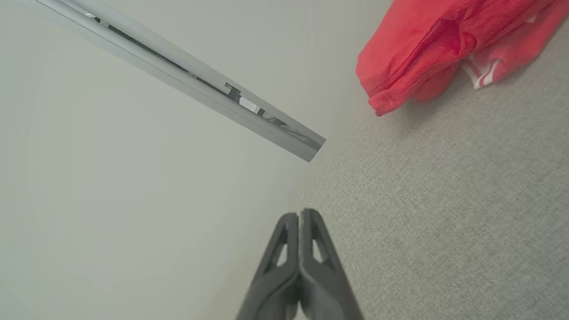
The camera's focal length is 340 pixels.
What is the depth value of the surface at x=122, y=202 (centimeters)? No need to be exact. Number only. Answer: 80
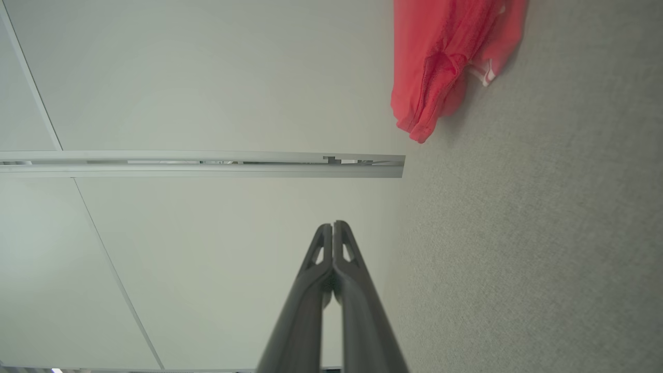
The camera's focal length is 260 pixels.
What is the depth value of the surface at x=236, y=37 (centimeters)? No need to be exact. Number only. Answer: 62
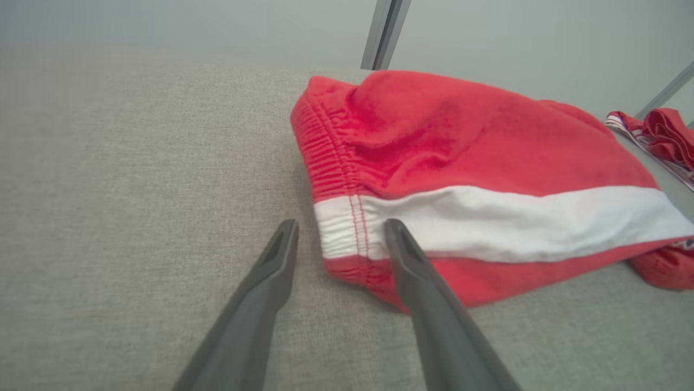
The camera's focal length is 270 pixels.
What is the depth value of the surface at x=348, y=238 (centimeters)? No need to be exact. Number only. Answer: 10
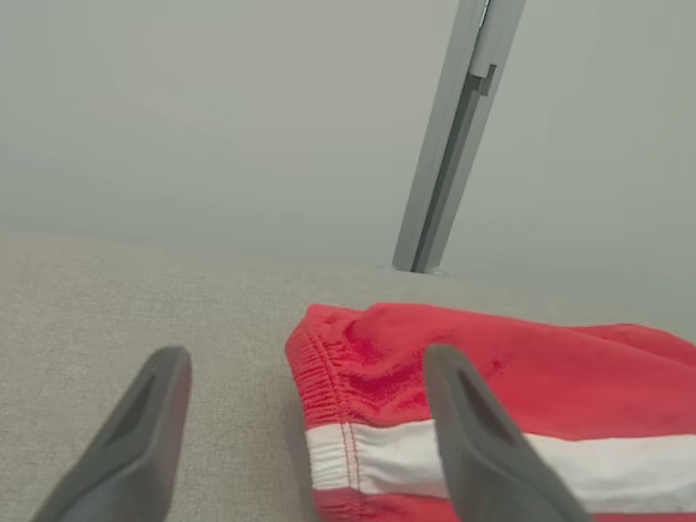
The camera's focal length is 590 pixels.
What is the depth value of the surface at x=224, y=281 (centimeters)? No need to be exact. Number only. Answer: 39
